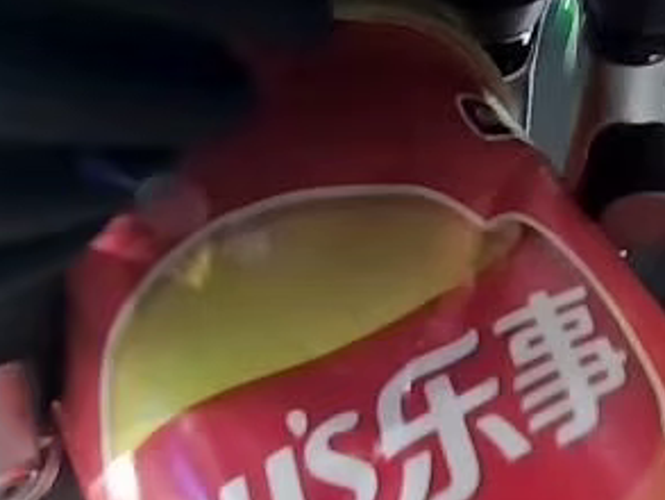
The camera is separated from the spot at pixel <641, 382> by 2.7 inches.
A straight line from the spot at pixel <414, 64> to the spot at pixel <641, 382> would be 1.7 inches long.
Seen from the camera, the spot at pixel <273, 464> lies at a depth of 2.6 inches.
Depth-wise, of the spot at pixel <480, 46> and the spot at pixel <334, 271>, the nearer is the spot at pixel <334, 271>.
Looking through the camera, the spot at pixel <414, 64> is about 3.3 inches away.
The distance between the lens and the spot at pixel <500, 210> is 2.9 inches.
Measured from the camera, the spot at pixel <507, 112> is 3.3 inches away.
